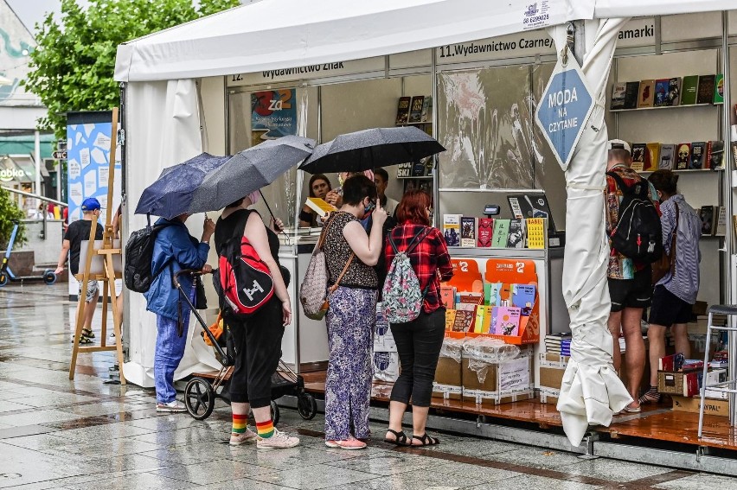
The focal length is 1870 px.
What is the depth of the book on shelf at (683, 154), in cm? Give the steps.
Opposite edges: (684, 143), (681, 169)
Actual size ≈ 24.3 cm
Apparent size = √((684 − 681)² + (169 − 143)²) = 26 px
Depth = focal length × actual size / apparent size = 1870 × 24.3 / 26 = 1747.7 cm
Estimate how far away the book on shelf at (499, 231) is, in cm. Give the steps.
Opposite edges: (502, 219), (499, 248)
Actual size ≈ 23.0 cm
Apparent size = √((502 − 499)² + (248 − 219)²) = 29 px
Depth = focal length × actual size / apparent size = 1870 × 23.0 / 29 = 1483.1 cm
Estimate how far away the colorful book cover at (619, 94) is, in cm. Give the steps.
Opposite edges: (619, 82), (617, 110)
Actual size ≈ 26.1 cm
Apparent size = √((619 − 617)² + (110 − 82)²) = 28 px
Depth = focal length × actual size / apparent size = 1870 × 26.1 / 28 = 1743.1 cm
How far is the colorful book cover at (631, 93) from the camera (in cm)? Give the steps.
Opposite edges: (632, 81), (630, 109)
Actual size ≈ 25.5 cm
Apparent size = √((632 − 630)² + (109 − 81)²) = 28 px
Depth = focal length × actual size / apparent size = 1870 × 25.5 / 28 = 1703.0 cm
